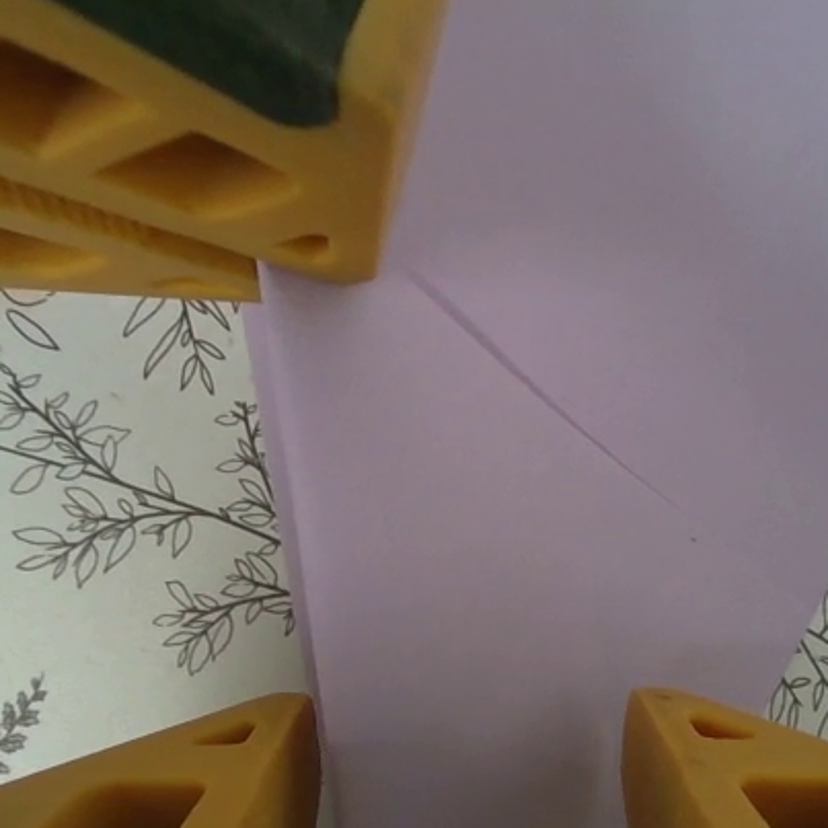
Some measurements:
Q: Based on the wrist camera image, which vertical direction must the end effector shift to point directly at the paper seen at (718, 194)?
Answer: Up.
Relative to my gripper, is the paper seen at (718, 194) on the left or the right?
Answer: Right.
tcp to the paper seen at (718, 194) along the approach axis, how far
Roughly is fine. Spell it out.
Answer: Five centimetres.
